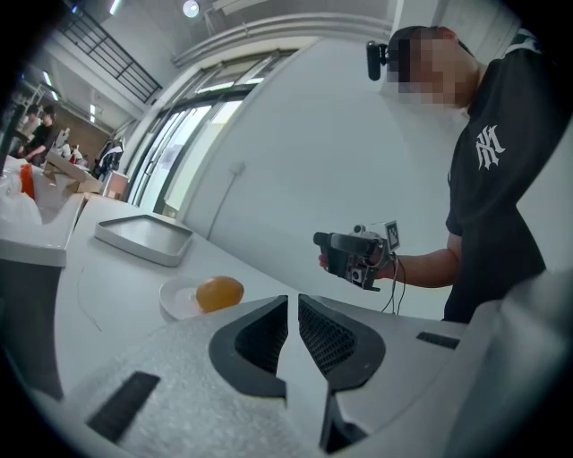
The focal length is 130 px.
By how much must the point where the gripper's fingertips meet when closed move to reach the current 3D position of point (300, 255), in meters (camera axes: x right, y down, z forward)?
(0.051, 0.089, 0.609)

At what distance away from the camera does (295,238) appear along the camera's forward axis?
0.74 m

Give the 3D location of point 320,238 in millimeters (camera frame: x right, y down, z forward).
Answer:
(66, 19, 277)

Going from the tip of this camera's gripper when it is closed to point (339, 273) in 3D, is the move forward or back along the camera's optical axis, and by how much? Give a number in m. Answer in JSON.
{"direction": "forward", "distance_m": 0.161}

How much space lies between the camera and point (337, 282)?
66.7 cm

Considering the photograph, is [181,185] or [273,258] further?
[181,185]

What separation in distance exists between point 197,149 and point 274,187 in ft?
4.96

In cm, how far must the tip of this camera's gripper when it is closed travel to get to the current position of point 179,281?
32.1

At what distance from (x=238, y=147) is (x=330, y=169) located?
698 millimetres

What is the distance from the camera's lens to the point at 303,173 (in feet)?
2.57

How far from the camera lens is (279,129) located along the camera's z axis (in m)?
0.86

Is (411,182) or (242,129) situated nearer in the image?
(411,182)

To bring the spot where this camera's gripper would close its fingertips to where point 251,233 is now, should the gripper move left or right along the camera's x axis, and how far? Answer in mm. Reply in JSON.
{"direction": "left", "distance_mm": 235}

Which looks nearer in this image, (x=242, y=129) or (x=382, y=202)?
(x=382, y=202)

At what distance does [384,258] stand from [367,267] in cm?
4.0

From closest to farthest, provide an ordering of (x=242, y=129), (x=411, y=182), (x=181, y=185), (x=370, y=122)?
(x=411, y=182) → (x=370, y=122) → (x=242, y=129) → (x=181, y=185)

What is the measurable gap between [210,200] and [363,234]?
0.95m

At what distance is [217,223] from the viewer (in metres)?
0.83

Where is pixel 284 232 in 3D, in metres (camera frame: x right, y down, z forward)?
(-0.029, 0.017, 0.751)

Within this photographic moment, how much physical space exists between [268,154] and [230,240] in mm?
621

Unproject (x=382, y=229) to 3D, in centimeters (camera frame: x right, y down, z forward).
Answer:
(19.3, 0.1, 24.8)

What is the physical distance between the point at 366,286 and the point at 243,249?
683 mm

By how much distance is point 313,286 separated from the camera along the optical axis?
2.235 feet

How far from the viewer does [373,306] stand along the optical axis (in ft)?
2.01

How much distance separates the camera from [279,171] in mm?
811

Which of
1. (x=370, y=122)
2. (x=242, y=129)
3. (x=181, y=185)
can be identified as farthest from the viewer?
(x=181, y=185)

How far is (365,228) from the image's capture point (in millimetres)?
290
